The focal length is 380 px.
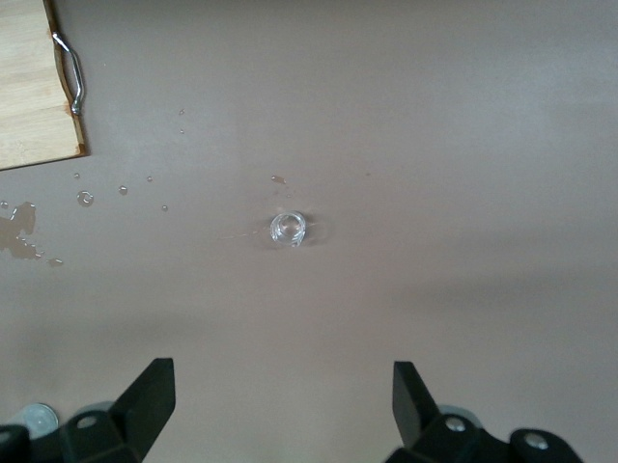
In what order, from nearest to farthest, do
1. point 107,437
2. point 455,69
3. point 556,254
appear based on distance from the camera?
1. point 107,437
2. point 455,69
3. point 556,254

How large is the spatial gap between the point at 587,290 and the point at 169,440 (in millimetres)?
745

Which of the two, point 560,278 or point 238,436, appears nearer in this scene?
point 560,278

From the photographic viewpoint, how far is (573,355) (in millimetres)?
599

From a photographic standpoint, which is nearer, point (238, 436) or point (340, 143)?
point (340, 143)

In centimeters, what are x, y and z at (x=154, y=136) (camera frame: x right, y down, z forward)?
(-24.1, -14.8, 57.0)

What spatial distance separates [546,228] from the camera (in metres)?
0.57

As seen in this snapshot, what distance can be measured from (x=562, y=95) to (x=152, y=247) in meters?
0.66

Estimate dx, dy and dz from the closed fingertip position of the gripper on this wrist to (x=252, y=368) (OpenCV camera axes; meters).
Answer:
(-0.089, 0.170, 0.465)

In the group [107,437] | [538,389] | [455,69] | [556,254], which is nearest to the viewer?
[107,437]

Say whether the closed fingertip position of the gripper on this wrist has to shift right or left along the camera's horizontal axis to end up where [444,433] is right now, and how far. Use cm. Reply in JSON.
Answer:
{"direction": "right", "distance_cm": 4.7}

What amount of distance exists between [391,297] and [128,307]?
43.4 cm

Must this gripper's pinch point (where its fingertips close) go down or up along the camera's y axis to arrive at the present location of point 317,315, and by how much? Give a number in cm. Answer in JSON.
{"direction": "down", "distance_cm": 7.5}

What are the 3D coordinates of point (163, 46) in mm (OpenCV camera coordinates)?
(-218, -275, 547)

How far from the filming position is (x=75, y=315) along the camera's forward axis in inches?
24.72

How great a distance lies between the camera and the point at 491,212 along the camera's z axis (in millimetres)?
566

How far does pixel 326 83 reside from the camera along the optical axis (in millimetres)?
545

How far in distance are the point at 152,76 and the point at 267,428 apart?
0.61 metres

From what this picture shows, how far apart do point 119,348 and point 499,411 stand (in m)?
0.65

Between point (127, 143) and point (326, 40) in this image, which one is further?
point (127, 143)

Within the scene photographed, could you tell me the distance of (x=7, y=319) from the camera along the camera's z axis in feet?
2.08

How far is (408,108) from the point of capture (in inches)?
21.49

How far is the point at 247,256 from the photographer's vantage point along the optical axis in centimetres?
59.6

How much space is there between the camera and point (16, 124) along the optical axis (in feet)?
1.83

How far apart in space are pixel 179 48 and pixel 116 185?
0.23 m

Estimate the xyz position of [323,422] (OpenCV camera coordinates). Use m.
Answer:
(0.020, 0.326, 0.641)

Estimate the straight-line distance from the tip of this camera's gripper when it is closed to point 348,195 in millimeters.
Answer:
430
